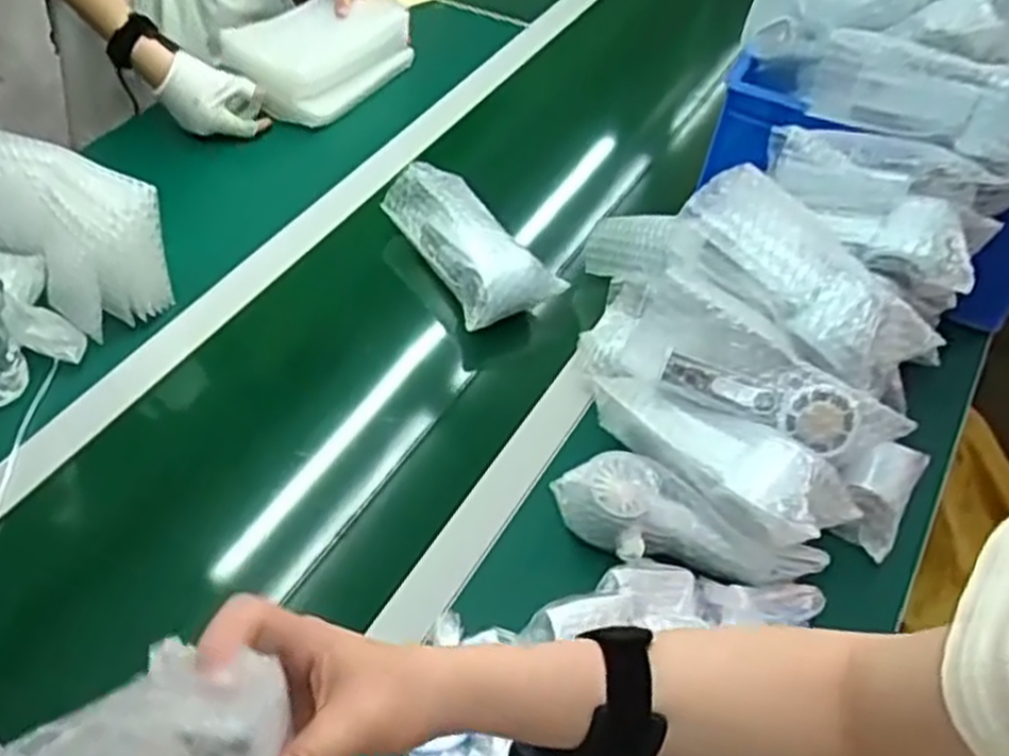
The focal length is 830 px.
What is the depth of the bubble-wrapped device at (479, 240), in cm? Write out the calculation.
Edge pixels: (396, 177), (532, 311)
Actual size ≈ 19.3 cm
Size in the image = √((532 − 396)² + (311 − 177)²) = 191 px
Distance from the camera = focal length × actual size / size in the image = 830 × 19.3 / 191 = 83.9 cm
